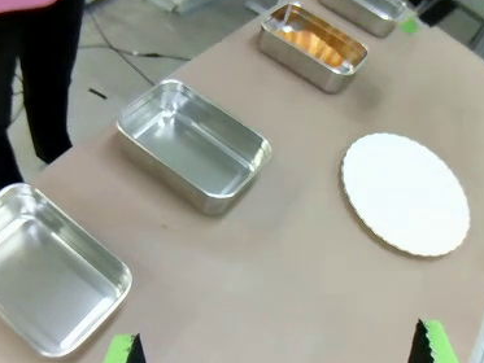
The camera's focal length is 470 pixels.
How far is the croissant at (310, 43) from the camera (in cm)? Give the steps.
Real size ≈ 11.5 cm
Edges: (291, 31), (343, 63)
Size in the image = √((343 - 291)² + (63 - 31)²) = 61 px
Distance from the camera = focal length · real size / size in the image = 470 · 11.5 / 61 = 88.6 cm
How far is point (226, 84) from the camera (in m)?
0.737
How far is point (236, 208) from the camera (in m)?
0.613
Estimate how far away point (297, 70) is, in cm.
77.8
